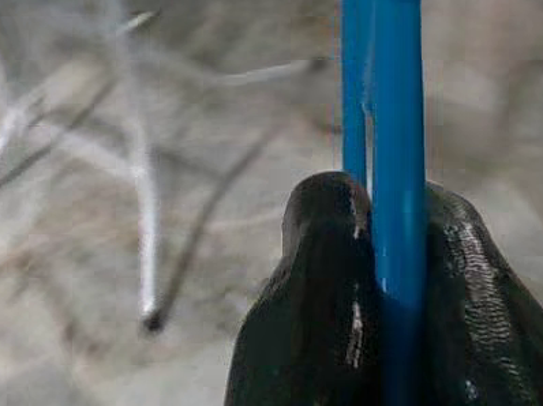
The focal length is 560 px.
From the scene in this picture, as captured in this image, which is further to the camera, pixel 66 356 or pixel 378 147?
pixel 66 356

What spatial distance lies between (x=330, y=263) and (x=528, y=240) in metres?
0.827

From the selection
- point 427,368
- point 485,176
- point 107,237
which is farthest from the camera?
point 107,237

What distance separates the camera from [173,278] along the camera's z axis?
36.98 inches

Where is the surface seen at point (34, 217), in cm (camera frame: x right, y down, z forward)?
(-44.1, 2.5, 110.0)

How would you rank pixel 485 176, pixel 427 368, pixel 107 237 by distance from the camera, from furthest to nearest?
pixel 107 237 → pixel 485 176 → pixel 427 368

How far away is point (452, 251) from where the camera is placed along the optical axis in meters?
0.065

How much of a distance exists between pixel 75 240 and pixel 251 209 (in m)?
0.331

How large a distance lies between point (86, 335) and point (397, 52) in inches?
37.58

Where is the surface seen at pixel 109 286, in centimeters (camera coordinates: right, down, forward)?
(-26.6, 13.8, 97.0)

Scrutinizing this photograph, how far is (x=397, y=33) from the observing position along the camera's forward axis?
2.56 inches

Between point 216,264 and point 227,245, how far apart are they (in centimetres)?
3.6

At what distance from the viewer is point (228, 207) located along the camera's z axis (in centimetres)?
97.2

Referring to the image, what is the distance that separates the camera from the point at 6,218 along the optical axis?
1.119 m

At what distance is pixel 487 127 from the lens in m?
0.888

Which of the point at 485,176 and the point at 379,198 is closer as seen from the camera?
the point at 379,198

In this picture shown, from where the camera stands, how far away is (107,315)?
94.6cm

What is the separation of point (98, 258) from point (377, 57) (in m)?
0.996

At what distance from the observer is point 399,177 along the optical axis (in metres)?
0.066

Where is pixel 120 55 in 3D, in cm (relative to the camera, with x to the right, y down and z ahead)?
(-20.2, -20.1, 76.4)

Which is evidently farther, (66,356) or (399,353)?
(66,356)

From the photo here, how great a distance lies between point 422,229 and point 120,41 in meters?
0.755

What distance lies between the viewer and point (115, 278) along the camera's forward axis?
3.200ft
